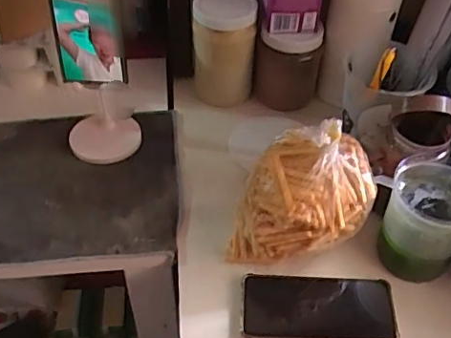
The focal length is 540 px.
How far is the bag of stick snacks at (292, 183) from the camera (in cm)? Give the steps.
Opposite edges: (243, 194), (376, 194)
Actual span ≈ 14.7 cm
Apparent span = 376 - 243 = 133 px
Depth = focal length * actual span / apparent span = 540 * 14.7 / 133 = 59.7 cm
